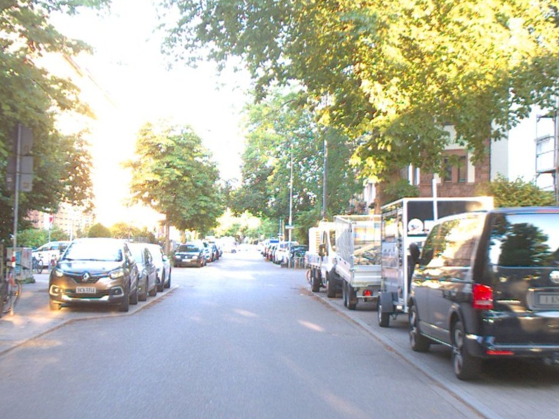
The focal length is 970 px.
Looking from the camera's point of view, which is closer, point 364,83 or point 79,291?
point 79,291

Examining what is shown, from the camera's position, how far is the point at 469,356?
11214 mm

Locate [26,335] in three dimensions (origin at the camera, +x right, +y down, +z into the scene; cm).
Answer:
(-427, 202, 1615)

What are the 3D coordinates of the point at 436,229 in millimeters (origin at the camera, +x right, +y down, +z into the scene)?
(2237, 266, 13808)

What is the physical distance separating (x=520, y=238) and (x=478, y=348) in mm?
1253

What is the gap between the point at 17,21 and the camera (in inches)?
747

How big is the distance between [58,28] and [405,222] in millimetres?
7327

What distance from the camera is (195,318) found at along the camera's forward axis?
19873 mm

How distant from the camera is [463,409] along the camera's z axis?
955cm

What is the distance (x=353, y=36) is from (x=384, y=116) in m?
5.93

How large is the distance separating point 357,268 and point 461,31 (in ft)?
18.4

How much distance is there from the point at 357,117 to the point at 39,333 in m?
14.6

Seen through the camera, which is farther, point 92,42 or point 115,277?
point 115,277

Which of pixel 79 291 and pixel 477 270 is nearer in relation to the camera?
pixel 477 270

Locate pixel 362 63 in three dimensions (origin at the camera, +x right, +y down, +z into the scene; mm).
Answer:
(2251, -3770, 26394)

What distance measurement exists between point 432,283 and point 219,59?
46.0 feet

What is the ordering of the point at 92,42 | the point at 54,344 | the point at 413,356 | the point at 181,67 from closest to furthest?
the point at 413,356 < the point at 54,344 < the point at 92,42 < the point at 181,67

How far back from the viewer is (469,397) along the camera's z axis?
10.0 metres

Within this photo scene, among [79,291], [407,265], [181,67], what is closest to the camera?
[407,265]

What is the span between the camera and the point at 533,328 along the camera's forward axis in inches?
421

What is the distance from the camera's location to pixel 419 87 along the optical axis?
28.9 m

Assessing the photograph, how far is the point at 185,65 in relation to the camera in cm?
2483

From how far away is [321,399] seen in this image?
967cm
